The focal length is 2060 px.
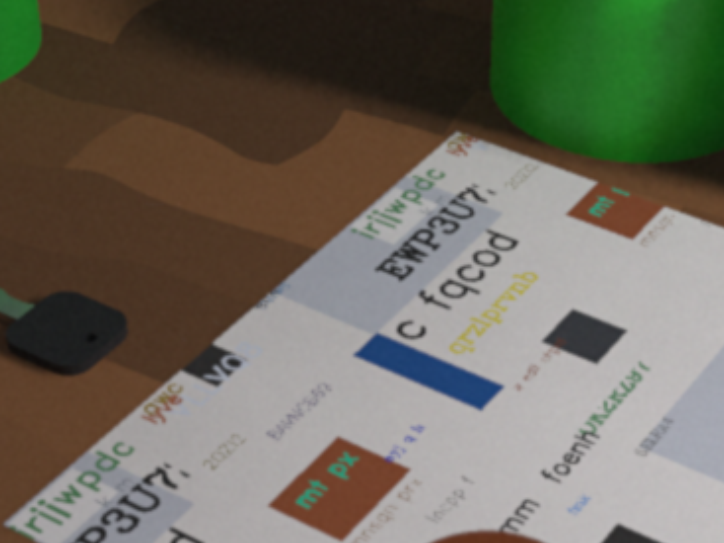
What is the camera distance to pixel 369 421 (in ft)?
1.766

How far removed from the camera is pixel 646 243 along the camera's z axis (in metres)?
0.599

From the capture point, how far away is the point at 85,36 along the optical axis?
0.694 m

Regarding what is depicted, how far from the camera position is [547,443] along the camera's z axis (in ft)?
1.742

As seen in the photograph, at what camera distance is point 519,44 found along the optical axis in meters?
0.632

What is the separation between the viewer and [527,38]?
0.627 m
